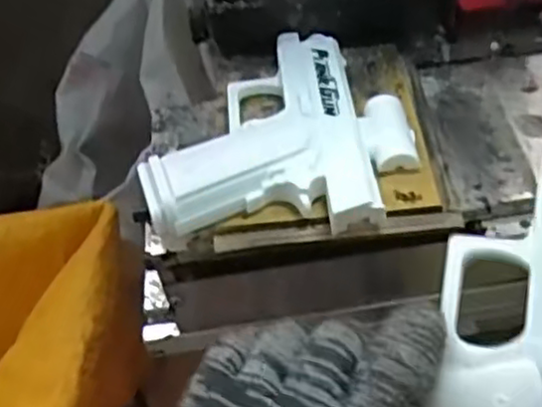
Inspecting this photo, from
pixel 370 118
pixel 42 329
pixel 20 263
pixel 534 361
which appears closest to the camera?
pixel 534 361

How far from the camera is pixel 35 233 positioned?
0.582m

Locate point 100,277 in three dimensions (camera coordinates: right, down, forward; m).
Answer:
(-0.126, 0.054, 0.523)

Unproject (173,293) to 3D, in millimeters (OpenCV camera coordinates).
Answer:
(-49, 45, 356)

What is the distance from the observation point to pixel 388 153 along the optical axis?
334mm

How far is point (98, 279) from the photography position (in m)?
0.522

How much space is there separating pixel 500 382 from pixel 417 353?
3.1 cm

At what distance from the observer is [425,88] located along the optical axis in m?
0.395

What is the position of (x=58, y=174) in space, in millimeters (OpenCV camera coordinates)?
(-241, -33, 807)

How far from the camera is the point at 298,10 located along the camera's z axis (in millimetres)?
401

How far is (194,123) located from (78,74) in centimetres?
44.8

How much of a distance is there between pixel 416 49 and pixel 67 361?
31.5cm

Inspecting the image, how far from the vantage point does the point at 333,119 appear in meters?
0.341

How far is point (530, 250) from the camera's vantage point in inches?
9.70

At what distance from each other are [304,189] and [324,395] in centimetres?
11.7

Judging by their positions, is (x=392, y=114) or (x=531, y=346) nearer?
(x=531, y=346)

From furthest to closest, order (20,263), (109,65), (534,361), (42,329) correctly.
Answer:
(109,65), (20,263), (42,329), (534,361)

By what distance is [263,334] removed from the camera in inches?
9.92

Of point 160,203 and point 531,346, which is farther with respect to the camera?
point 160,203

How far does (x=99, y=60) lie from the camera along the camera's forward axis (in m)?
0.787

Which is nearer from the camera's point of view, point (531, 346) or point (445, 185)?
point (531, 346)

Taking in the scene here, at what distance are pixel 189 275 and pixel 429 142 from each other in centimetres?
13.7

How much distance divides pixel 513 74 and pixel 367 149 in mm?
119
